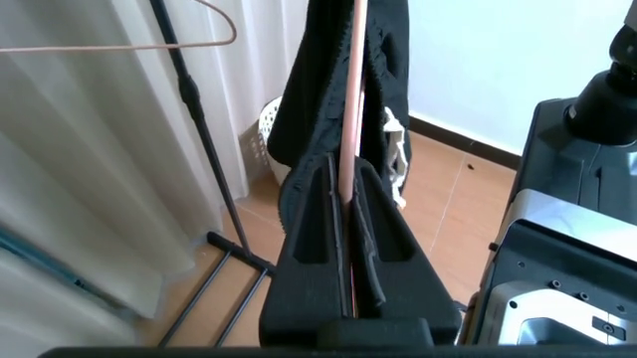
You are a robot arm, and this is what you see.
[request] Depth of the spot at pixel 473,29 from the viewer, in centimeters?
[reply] 126.3 centimeters.
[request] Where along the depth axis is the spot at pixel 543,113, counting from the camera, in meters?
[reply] 0.486 meters.
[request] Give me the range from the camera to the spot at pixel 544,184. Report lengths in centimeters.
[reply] 40.9 centimeters.
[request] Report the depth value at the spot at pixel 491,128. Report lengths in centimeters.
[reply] 153.5 centimeters.
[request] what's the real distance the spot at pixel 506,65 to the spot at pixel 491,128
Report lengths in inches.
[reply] 13.1 inches.
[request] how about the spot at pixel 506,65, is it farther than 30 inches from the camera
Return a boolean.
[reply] True
